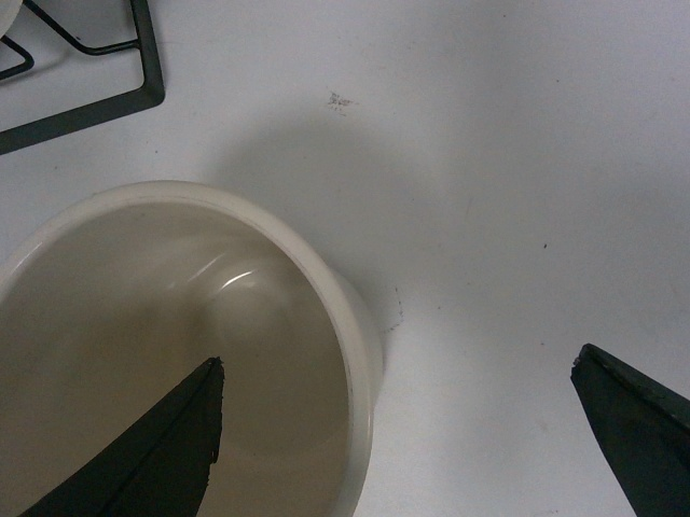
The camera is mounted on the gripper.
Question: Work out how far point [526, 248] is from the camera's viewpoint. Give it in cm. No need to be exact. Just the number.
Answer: 16

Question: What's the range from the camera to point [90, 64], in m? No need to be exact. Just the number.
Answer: 0.19

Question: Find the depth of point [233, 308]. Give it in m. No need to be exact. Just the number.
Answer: 0.17

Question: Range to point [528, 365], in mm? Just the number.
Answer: 158

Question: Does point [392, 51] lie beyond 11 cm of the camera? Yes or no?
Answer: Yes

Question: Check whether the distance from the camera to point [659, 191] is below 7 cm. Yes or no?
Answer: No

